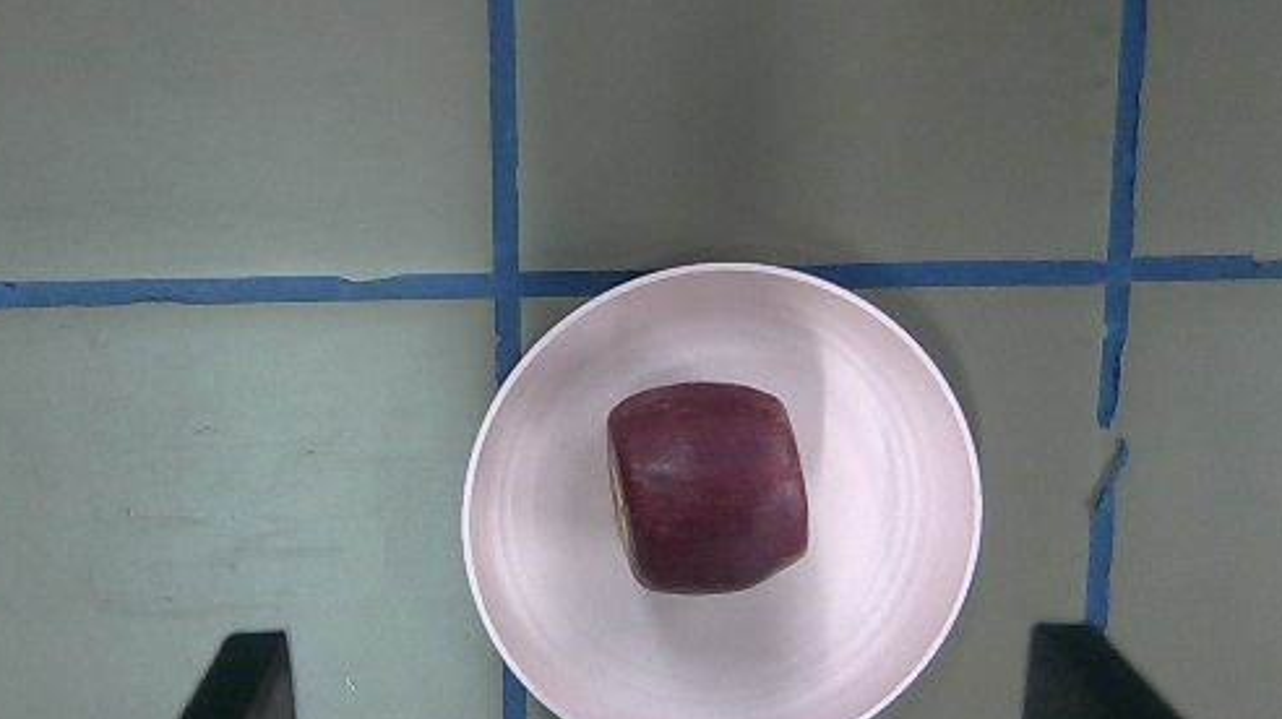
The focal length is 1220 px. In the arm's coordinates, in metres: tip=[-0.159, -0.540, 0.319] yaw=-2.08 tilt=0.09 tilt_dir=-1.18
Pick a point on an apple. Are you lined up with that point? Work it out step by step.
Apple: at (707, 462)
Where the gripper would land: (575, 356)
Error right in the picture ~ 0.041 m
Error up in the picture ~ -0.029 m
Picture right, in the arm's axes = (cos(yaw), sin(yaw)) = (cos(-2.08), sin(-2.08)) = (-0.487, -0.873)
Picture up, in the arm's axes = (-sin(yaw), cos(yaw)) = (0.873, -0.487)
Move = error right * picture right + error up * picture up = 0.041 * (-0.487, -0.873) + (-0.029) * (0.873, -0.487) = (-0.045, -0.022) m
New position = tip + move = (-0.159, -0.540) + (-0.045, -0.022) = (-0.204, -0.562) m
Distance to move = sqrt((-0.045)**2 + (-0.022)**2) = 0.050 m
Lined up (within 0.02 m)? 0.050 >= 0.02, so no
